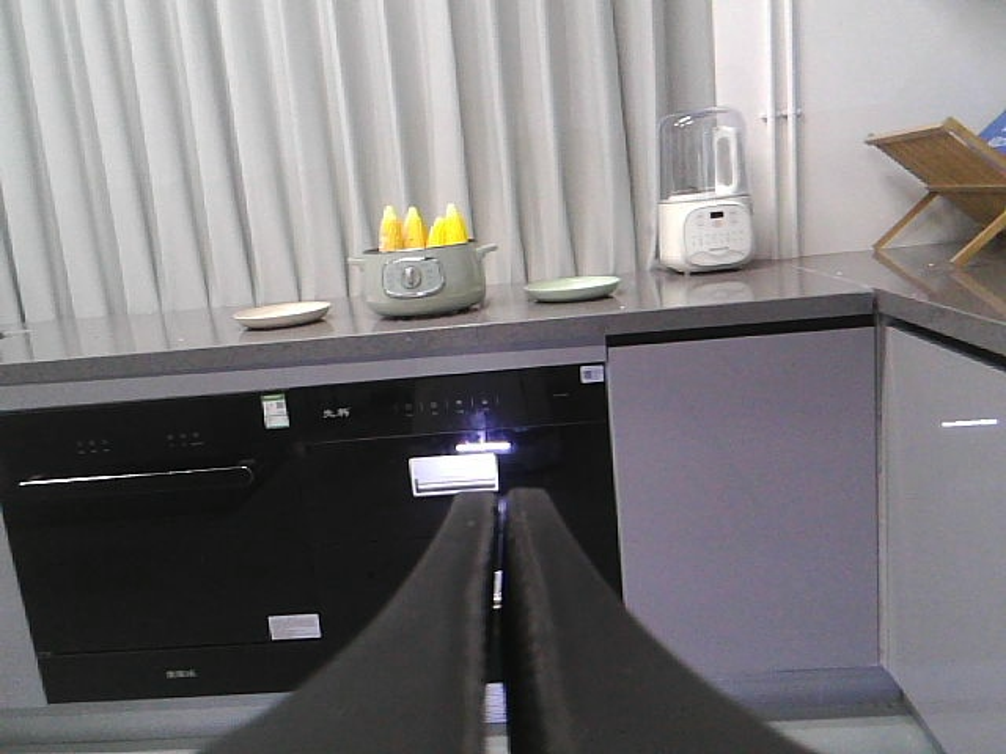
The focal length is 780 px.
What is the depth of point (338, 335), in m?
1.410
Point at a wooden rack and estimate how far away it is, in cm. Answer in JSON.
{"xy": [959, 168], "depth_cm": 155.4}
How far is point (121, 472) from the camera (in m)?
1.484
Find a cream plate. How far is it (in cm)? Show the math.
Pixel: (588, 286)
Opposite edges: (525, 289), (613, 289)
Size in pixels = 613 − 525 = 88 px
Real size ≈ 18.3 cm
Distance = focal length × real size / size in pixels = 780 × 18.3 / 88 = 162.2 cm
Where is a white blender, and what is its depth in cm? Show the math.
Pixel: (703, 211)
Opposite edges: (704, 110), (704, 269)
Size in pixels = 269 − 110 = 159 px
Real size ≈ 35.4 cm
Distance = focal length × real size / size in pixels = 780 × 35.4 / 159 = 173.7 cm
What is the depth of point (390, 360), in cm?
140.6
